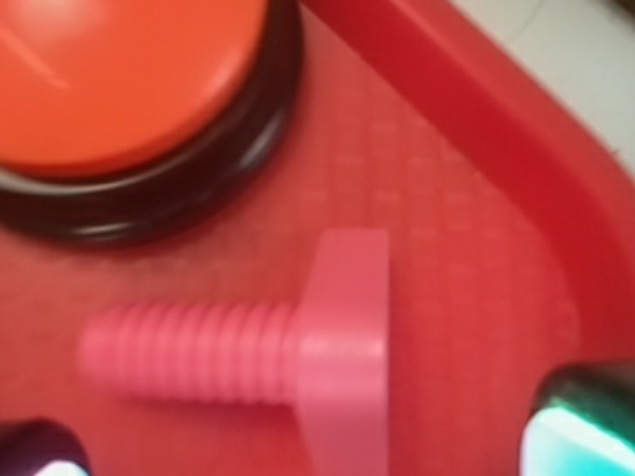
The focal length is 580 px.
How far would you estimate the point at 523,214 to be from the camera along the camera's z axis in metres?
0.131

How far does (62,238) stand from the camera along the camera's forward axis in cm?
11.6

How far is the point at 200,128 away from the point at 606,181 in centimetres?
8.1

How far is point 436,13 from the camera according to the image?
12.1 cm

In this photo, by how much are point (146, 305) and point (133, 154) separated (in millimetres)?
28

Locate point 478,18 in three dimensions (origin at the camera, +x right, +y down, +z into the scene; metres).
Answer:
(0.041, -0.056, 0.145)

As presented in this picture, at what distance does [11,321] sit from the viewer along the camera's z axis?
11.7 cm

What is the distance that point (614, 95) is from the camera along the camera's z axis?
0.144 meters

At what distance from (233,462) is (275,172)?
6.2 centimetres

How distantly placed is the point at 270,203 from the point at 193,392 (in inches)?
1.76

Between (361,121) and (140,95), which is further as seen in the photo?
(361,121)

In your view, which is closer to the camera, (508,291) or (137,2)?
(137,2)

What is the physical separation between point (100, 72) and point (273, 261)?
5.1 centimetres

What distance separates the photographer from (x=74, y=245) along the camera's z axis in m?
0.121

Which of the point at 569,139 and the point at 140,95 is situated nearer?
the point at 140,95

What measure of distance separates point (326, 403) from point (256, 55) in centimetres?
6.2

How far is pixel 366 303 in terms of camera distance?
84 mm

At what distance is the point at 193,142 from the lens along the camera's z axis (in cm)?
10.4

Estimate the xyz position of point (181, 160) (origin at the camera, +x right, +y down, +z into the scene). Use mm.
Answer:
(-25, -14, 105)

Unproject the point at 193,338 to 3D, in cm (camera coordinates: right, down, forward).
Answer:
(-2.1, 1.7, 9.9)

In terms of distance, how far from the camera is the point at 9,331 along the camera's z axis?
0.117m
